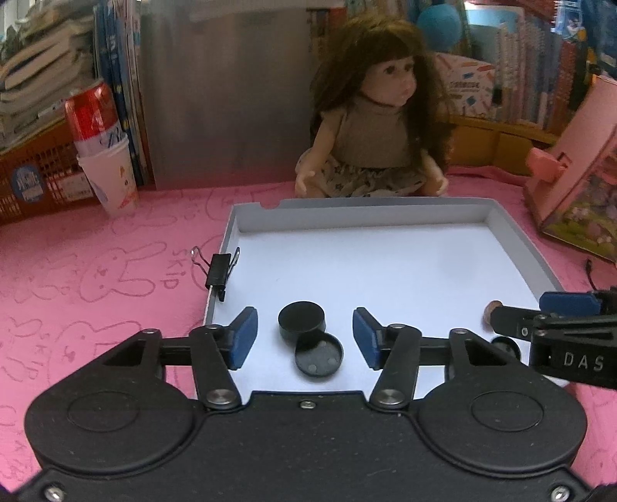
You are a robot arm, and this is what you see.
(1) Hey, which is nearer the camera, the black binder clip or the doll?
Solution: the black binder clip
(2) Depth comparison between the black round cap and the paper cup: which is farther?
Solution: the paper cup
(3) Could you tell me whether the black round cap would fit into a gap 1.6 cm wide?
Solution: no
(4) I'd like the distance from the camera to the white tray.
Solution: approx. 30.0 cm
